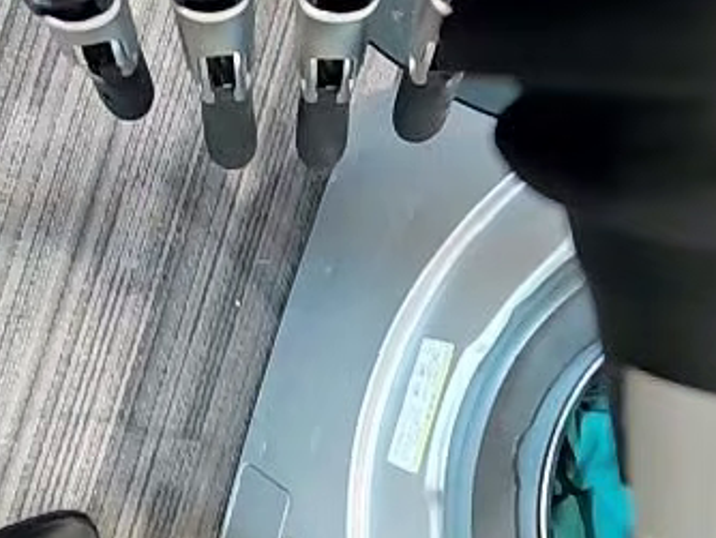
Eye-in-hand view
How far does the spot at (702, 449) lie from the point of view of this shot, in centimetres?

6.6 centimetres

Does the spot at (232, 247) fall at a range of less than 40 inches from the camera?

yes

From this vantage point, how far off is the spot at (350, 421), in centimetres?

46.5 centimetres

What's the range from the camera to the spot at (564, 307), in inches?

15.4 inches

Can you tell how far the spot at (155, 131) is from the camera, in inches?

21.6 inches

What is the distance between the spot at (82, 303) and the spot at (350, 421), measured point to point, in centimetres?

24.3 centimetres

